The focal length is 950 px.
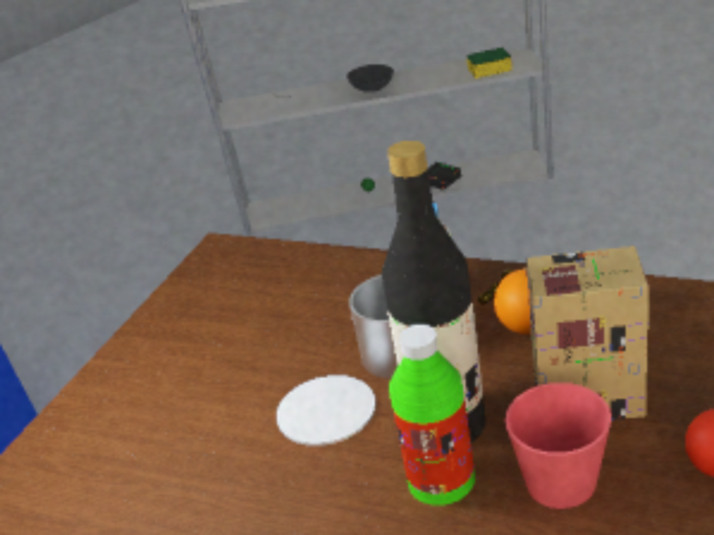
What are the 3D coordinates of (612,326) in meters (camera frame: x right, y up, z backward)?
(0.229, -0.052, -0.836)

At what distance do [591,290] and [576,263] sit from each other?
0.143 feet

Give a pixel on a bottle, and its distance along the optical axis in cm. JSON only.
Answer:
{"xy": [431, 421], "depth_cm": 79.3}

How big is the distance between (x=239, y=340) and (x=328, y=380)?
14.4 centimetres

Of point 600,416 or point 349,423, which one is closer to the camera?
point 600,416

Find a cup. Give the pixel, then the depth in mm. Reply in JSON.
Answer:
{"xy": [559, 428], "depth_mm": 854}

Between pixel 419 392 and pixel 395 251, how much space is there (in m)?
0.121

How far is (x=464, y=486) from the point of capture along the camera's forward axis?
0.847 metres

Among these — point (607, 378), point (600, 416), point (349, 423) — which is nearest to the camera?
point (600, 416)

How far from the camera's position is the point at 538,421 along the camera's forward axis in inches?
33.44

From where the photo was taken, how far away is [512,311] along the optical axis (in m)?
0.999

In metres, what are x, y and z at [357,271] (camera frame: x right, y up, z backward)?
(0.001, -0.005, -1.194)

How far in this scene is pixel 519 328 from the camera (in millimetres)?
1007

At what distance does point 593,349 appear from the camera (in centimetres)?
85.2

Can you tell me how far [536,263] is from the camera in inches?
34.11

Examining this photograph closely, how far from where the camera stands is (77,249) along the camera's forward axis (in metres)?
2.675

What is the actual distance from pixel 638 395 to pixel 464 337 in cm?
18.6

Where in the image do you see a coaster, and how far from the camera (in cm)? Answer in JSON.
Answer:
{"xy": [325, 411], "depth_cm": 97.8}

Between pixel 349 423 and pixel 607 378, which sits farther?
pixel 349 423

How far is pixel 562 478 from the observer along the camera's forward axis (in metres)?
0.787
